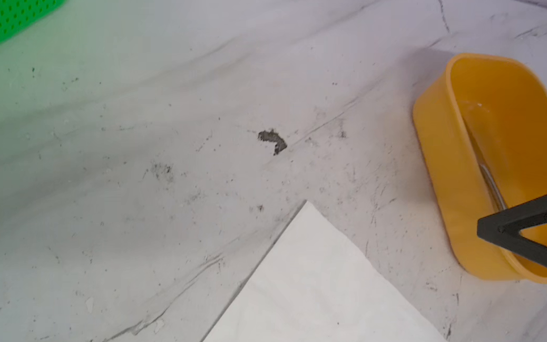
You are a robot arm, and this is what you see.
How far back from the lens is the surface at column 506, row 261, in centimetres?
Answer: 36.3cm
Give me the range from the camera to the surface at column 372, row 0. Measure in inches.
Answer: 21.0in
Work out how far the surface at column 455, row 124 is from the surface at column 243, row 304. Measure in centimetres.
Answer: 28.2cm
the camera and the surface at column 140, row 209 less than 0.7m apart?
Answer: yes
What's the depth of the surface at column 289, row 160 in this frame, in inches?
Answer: 14.8in
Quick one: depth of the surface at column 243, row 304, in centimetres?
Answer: 29.7cm
